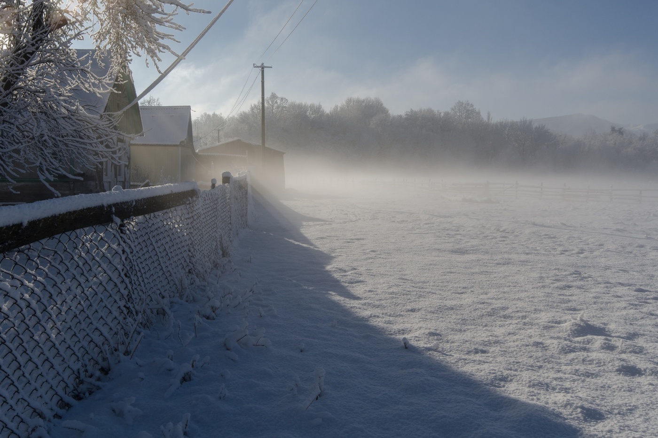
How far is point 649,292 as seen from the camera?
4.92m

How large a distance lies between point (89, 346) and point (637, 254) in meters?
9.18

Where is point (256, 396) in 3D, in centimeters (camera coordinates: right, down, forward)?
(-43, 107, 226)

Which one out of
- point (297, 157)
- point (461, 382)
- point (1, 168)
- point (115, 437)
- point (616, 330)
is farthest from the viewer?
point (297, 157)

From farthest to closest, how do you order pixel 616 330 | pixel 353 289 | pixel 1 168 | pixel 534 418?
pixel 1 168
pixel 353 289
pixel 616 330
pixel 534 418

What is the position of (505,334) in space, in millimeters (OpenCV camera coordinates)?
(1573, 1035, 3373)

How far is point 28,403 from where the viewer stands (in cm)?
177

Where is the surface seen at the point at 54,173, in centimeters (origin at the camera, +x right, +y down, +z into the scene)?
(-562, -93, 776)

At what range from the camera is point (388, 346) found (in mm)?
3096

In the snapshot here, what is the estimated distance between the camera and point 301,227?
34.2 feet

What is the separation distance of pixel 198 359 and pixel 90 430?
823 millimetres

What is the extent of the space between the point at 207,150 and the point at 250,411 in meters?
34.8

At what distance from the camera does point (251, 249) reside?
23.1ft

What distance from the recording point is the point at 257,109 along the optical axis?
69.9 m

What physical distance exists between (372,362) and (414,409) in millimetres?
620

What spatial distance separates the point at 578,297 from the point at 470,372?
2725mm

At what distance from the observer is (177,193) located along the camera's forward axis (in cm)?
358

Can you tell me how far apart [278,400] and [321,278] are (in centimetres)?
301

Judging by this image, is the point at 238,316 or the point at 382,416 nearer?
the point at 382,416

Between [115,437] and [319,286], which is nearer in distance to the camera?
[115,437]

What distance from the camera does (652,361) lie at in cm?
295

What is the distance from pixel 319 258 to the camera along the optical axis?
21.5 ft

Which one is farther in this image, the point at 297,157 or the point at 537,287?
the point at 297,157
